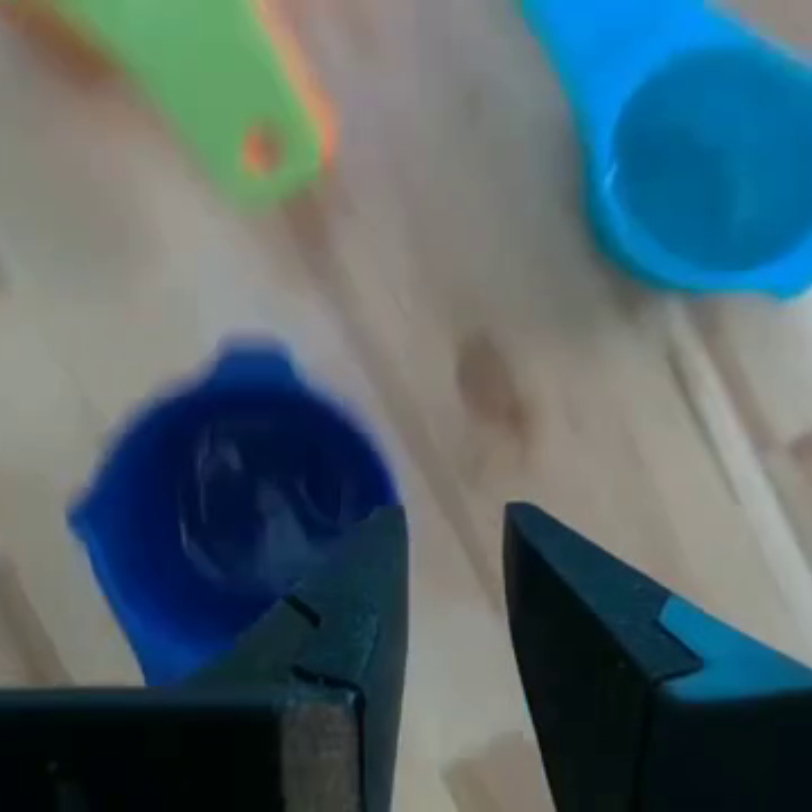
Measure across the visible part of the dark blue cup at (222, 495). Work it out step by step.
True size ~ 7.2 cm
Edges: (106, 595), (332, 401)
Apparent size = sqrt((332 - 106)**2 + (595 - 401)**2) = 298 px
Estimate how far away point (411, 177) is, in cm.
22.3
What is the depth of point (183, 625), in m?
0.181
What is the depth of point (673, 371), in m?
0.225
